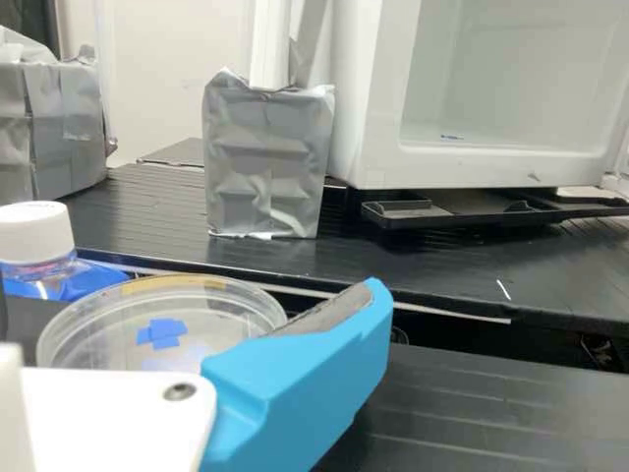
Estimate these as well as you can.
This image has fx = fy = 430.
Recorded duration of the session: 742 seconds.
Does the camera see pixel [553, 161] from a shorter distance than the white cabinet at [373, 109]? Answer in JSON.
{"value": false}

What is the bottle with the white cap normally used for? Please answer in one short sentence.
It is normally used for storing liquid.

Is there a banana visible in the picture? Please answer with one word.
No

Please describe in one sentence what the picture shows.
The picture shows a blue gripper finger in front of a clear round dish and a white-capped bottle, with grey-wrapped objects and a white open-fronted unit on a black ridged surface behind them.

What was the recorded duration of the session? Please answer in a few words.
742 seconds

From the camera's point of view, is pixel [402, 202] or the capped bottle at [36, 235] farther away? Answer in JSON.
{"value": "pixel [402, 202]"}

